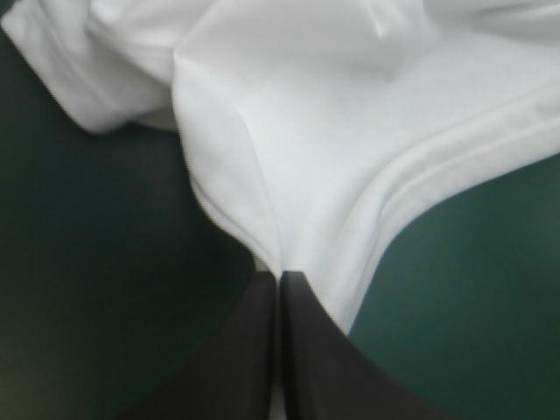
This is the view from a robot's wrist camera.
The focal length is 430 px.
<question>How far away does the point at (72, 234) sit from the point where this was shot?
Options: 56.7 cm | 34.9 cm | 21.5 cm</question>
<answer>21.5 cm</answer>
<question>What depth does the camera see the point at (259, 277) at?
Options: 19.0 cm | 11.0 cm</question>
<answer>11.0 cm</answer>
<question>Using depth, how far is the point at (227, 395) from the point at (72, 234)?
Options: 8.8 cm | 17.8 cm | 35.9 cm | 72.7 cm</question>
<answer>17.8 cm</answer>
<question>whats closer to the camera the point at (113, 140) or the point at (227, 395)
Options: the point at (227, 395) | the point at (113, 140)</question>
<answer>the point at (227, 395)</answer>
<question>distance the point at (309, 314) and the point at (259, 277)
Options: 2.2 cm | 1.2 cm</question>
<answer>2.2 cm</answer>
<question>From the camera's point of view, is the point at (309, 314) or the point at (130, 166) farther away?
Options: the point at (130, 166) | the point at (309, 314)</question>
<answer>the point at (130, 166)</answer>
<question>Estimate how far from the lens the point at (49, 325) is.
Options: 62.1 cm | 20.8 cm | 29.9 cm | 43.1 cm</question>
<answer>20.8 cm</answer>
